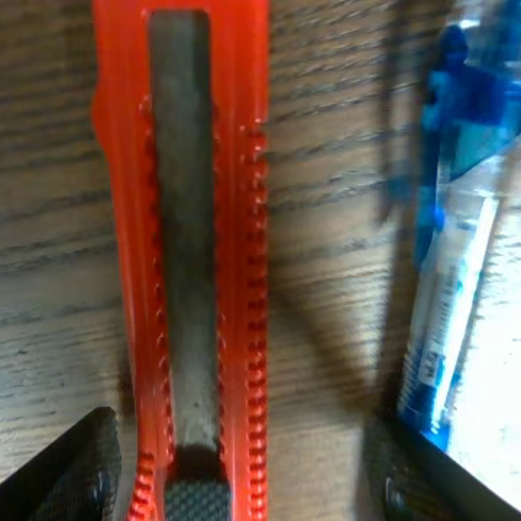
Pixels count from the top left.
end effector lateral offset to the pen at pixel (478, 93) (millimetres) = right 36
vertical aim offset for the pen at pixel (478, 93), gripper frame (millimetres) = up 64
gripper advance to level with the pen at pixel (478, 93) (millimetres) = 5
